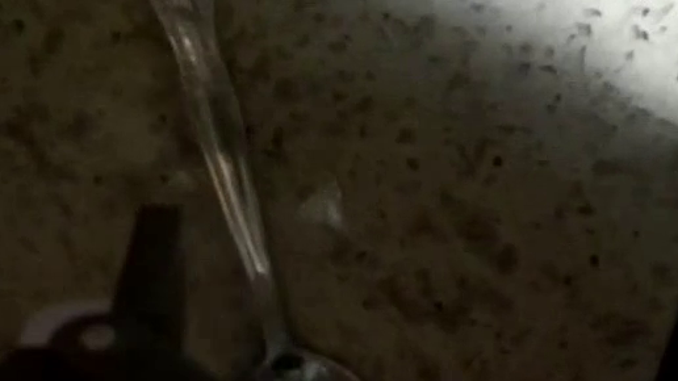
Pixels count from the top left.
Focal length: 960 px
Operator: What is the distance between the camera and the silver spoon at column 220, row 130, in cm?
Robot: The silver spoon at column 220, row 130 lies at roughly 21.5 cm from the camera.
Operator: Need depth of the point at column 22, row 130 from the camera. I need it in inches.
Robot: The z-distance from the camera to the point at column 22, row 130 is 8.4 in.
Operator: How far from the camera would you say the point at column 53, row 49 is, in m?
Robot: From where the picture was taken, the point at column 53, row 49 is about 0.208 m away.
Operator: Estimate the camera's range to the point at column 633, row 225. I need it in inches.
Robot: From the lens, the point at column 633, row 225 is about 9.1 in away.
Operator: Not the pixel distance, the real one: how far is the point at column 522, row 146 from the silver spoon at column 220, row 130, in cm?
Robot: Measured point to point, the point at column 522, row 146 and the silver spoon at column 220, row 130 are 6.9 cm apart.
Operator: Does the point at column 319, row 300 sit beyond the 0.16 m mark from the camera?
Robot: yes
